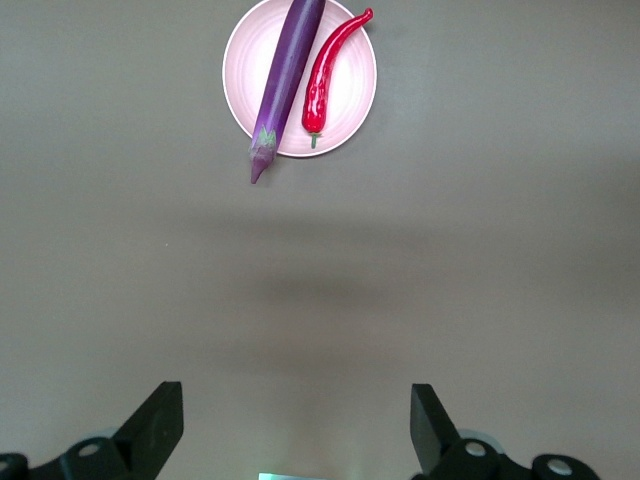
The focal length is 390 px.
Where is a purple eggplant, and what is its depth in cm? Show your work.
Location: (284, 86)
Edge pixels: (266, 84), (295, 93)
Apparent size = sqrt((295 - 266)^2 + (93 - 84)^2) = 30 px
Physical size: about 3.7 cm
Distance from the camera = focal length * physical size / apparent size = 390 * 3.7 / 30 = 48.1 cm
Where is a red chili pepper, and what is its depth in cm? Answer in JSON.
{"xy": [328, 74], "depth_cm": 49.5}
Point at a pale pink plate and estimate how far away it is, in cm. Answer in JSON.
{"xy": [351, 114], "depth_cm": 51.5}
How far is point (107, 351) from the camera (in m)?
0.62
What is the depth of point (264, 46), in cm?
50.1
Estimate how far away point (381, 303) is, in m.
0.59
